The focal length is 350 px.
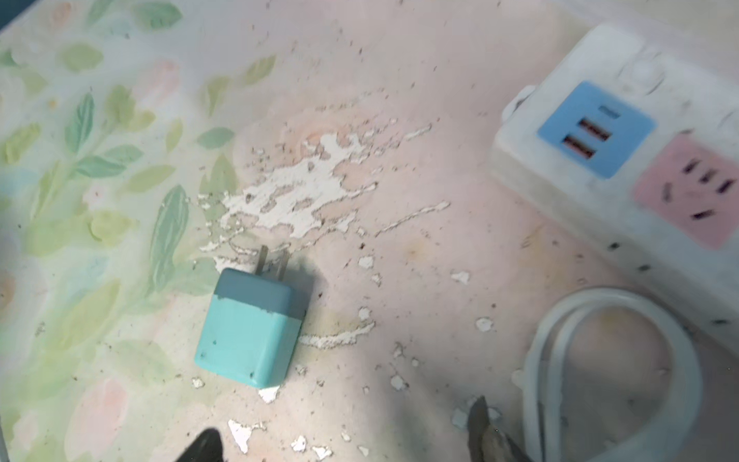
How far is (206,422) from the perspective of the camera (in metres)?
0.170

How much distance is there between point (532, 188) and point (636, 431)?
10.3 cm

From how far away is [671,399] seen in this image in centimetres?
15.1

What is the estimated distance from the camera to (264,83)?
236 millimetres

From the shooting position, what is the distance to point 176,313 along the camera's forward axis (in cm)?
19.1

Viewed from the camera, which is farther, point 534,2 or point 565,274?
point 534,2

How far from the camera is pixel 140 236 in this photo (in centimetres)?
21.0

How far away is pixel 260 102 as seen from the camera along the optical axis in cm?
23.0

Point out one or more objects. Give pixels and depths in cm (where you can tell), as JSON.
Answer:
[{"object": "loose teal plug", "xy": [251, 332], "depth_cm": 15.4}, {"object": "looped white cord", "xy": [614, 387]}]

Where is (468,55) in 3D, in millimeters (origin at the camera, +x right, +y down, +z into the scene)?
(59, -99, 221)

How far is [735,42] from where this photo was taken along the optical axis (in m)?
0.201

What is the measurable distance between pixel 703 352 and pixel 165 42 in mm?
365

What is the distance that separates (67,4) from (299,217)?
31.4 cm

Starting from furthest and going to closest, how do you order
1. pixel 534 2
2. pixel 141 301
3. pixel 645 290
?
pixel 534 2
pixel 141 301
pixel 645 290

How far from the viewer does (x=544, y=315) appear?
167 mm

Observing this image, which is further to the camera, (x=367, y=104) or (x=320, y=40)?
(x=320, y=40)

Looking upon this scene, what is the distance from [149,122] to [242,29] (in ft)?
0.305

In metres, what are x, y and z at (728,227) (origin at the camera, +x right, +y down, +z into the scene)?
(0.135, -0.001, 0.144)
